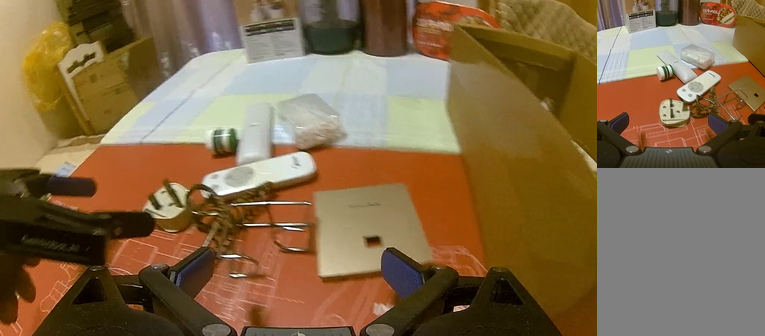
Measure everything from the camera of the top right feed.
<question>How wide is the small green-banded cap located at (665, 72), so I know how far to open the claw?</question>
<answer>3.8 centimeters</answer>
